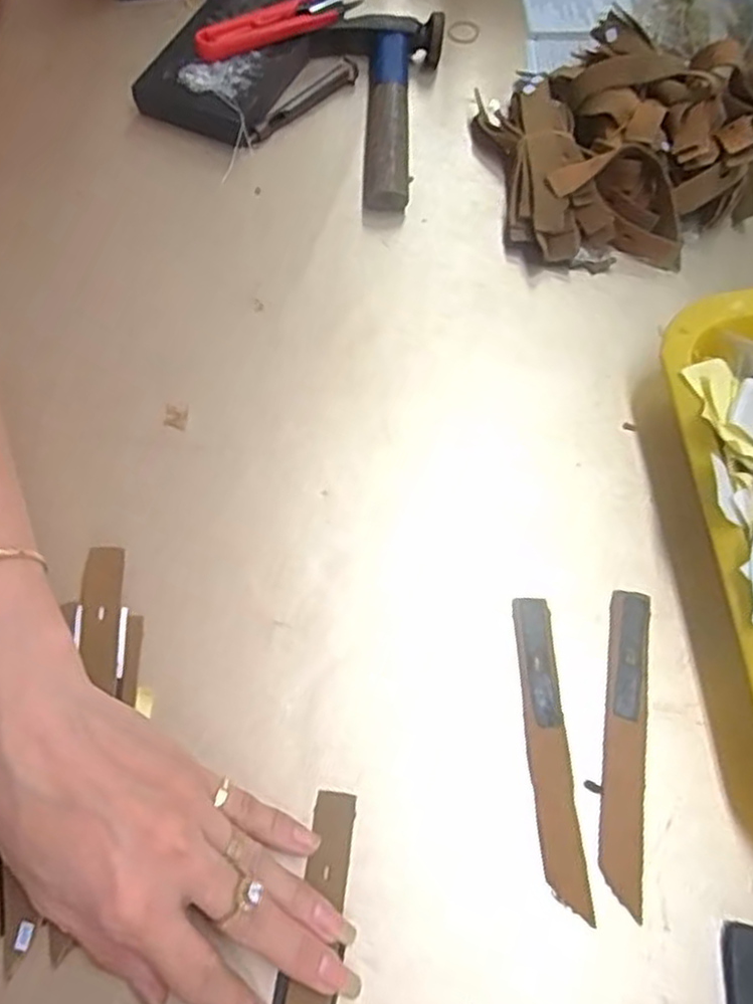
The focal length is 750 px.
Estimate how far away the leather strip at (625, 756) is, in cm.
31.2
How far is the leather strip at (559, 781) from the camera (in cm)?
31.1
